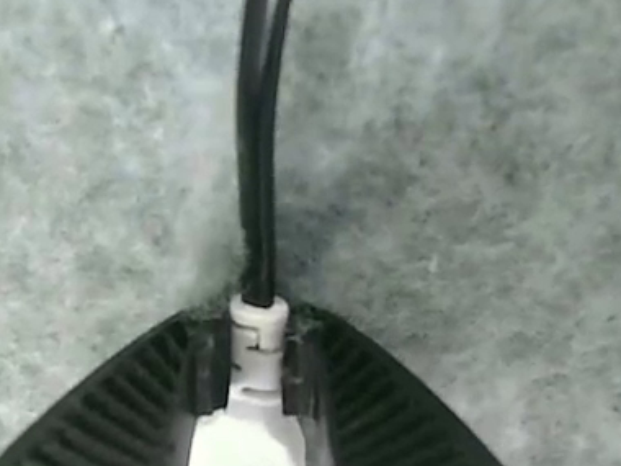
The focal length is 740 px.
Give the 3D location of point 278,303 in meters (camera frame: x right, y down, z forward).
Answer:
(-0.005, 0.012, 0.124)

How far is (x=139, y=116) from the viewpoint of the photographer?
0.120 metres

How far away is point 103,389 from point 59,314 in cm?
3.4

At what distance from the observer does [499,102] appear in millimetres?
118

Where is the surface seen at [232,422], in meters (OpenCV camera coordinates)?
(-0.013, 0.033, 0.129)

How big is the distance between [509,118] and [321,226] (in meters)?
0.035

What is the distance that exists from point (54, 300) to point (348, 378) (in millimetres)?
56

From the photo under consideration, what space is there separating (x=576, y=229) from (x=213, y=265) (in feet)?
0.205

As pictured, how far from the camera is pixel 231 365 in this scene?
0.124 meters

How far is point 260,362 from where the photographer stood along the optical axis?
12.5 cm

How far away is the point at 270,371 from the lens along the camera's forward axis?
0.126 metres

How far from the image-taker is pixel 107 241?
0.418 feet

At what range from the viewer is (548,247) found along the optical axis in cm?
12.8

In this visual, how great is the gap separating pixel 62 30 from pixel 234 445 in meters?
0.075

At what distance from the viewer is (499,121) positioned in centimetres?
11.9

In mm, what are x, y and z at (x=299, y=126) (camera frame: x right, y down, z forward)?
(-2, -17, 120)

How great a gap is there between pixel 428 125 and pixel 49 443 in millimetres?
72

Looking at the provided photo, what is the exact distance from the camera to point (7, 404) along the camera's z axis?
140mm
